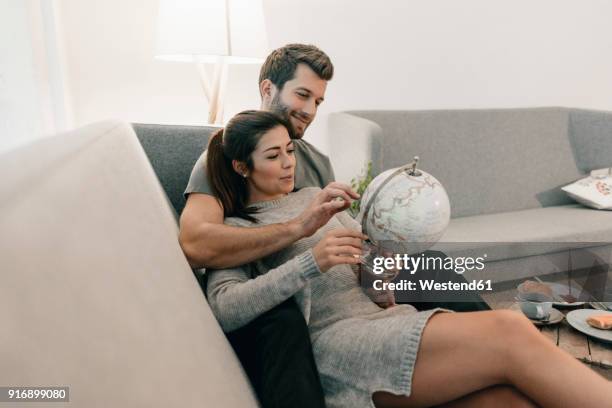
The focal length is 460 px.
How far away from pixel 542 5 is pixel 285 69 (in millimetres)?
2353

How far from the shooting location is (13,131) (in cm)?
167

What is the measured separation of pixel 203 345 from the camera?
578 millimetres

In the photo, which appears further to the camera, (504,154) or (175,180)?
(504,154)

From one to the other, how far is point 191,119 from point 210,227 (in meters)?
1.47

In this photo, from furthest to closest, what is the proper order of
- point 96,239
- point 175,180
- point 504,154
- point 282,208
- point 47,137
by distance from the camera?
1. point 504,154
2. point 175,180
3. point 282,208
4. point 47,137
5. point 96,239

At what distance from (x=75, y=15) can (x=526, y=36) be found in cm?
244

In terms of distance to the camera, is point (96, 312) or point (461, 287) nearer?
point (96, 312)

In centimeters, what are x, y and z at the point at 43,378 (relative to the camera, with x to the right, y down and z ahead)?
(-16, 11, 28)

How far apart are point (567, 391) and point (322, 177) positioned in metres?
0.80

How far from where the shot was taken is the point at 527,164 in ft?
7.95

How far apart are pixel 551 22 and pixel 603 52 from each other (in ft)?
1.52

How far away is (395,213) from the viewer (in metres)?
0.85

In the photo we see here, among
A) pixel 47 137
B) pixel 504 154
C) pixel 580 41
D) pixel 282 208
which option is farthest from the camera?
pixel 580 41

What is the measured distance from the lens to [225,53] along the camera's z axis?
1.64 meters

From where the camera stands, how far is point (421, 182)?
87 cm

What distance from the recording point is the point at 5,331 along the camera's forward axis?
0.90ft

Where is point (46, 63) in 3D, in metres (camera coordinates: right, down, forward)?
(-1.07, -0.58, 1.92)

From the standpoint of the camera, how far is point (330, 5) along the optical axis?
237cm

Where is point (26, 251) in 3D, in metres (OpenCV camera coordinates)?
(-0.21, 0.04, 0.34)

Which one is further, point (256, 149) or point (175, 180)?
point (175, 180)

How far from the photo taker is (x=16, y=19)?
1774 millimetres

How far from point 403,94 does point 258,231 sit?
1916 mm
